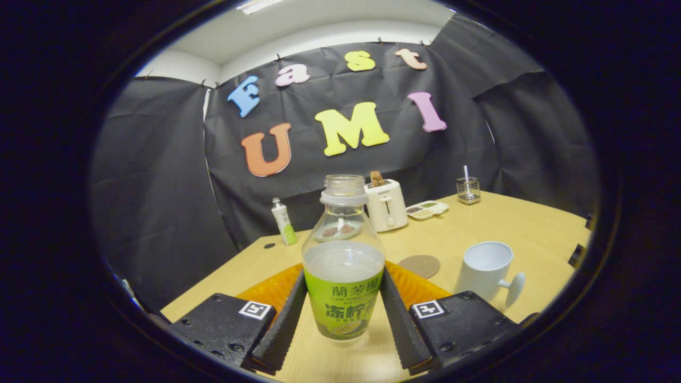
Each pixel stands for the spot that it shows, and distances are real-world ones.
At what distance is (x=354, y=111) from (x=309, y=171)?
43.1 centimetres

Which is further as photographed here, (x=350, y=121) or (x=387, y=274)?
(x=350, y=121)

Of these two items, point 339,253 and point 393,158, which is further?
point 393,158

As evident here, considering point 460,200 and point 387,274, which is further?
point 460,200

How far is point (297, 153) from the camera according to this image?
2.725ft

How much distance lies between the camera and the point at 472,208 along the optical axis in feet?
1.650

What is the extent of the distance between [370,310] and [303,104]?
1011 mm

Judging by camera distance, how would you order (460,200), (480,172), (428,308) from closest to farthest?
(428,308)
(460,200)
(480,172)

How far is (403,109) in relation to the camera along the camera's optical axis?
78.4 centimetres

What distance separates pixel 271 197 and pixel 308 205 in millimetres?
208

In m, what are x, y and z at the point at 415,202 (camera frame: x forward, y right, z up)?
(0.828, 0.360, -0.045)

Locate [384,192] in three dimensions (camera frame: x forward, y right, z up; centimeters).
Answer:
(50.6, 11.7, 0.8)

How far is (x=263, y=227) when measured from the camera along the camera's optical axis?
0.868 meters

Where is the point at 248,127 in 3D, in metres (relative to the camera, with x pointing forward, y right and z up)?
(0.824, -0.574, 0.455)

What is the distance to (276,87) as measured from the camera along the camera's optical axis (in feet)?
2.604

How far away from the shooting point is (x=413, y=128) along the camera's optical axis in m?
0.783

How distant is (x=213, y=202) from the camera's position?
74.6 centimetres

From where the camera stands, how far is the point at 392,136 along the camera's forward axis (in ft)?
2.633

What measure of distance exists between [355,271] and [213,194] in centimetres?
100.7

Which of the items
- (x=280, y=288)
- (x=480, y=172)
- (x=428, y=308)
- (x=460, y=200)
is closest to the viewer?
(x=428, y=308)

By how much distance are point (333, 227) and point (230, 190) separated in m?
0.924

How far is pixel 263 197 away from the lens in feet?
2.755

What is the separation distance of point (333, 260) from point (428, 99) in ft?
3.550
